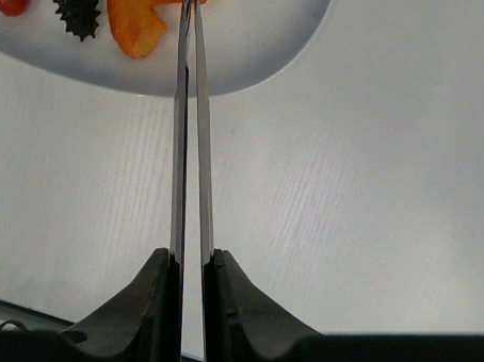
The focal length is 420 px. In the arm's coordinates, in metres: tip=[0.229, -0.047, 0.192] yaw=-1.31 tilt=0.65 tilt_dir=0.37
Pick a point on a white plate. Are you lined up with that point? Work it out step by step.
White plate: at (259, 20)
Spot straight below the gripper: (217, 181)
Gap right in the image ≈ 0.028 m
Gap up in the image ≈ 0.117 m
Image right, in the arm's axes = (cos(yaw), sin(yaw)) = (cos(-1.31), sin(-1.31)) = (0.258, -0.966)
Image up, in the arm's axes = (-sin(yaw), cos(yaw)) = (0.966, 0.258)
Move = gap right * image right + gap up * image up = 0.028 * (0.258, -0.966) + 0.117 * (0.966, 0.258) = (0.120, 0.003) m
Goal = tip + move = (0.229, -0.047) + (0.120, 0.003) = (0.349, -0.044) m
Distance to move = sqrt(0.120^2 + 0.003^2) = 0.120 m
Lined up (within 0.02 m)? 0.120 >= 0.02, so no
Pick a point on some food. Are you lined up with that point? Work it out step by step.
Food: at (136, 26)
Spot straight below the gripper: (217, 181)
Gap right in the image ≈ -0.054 m
Gap up in the image ≈ 0.111 m
Image right, in the arm's axes = (cos(yaw), sin(yaw)) = (cos(-1.31), sin(-1.31)) = (0.258, -0.966)
Image up, in the arm's axes = (-sin(yaw), cos(yaw)) = (0.966, 0.258)
Move = gap right * image right + gap up * image up = -0.054 * (0.258, -0.966) + 0.111 * (0.966, 0.258) = (0.093, 0.081) m
Goal = tip + move = (0.229, -0.047) + (0.093, 0.081) = (0.322, 0.034) m
Distance to move = sqrt(0.093^2 + 0.081^2) = 0.123 m
Lined up (within 0.02 m)? 0.123 >= 0.02, so no
